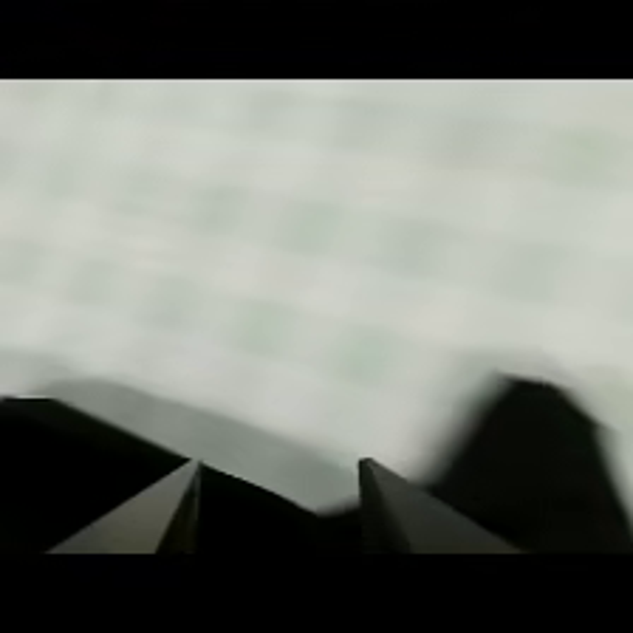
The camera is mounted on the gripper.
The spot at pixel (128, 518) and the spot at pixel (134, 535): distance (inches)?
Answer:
0.4 inches
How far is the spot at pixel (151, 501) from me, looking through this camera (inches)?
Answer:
6.1 inches
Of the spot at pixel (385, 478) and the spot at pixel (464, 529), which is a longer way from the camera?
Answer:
the spot at pixel (385, 478)
